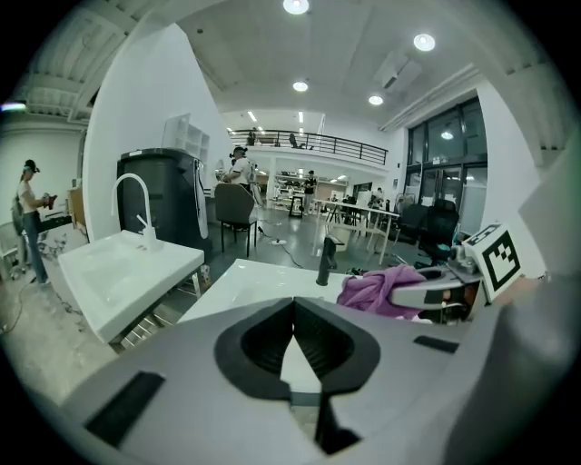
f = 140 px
Estimate how far pixel (200, 307) lies from pixel (331, 287) in the physical scene. Give it in mm. Answer: 406 millimeters.
What's the z-distance of pixel (264, 237) from the camera (mm)? Answer: 2201 millimeters.
Is pixel (213, 133) farther from the camera than the cloth at (378, 289), or is it the other way around? Answer: Pixel (213, 133).
camera to pixel (236, 168) distance pls
Give it in mm. Answer: 1950 millimeters.
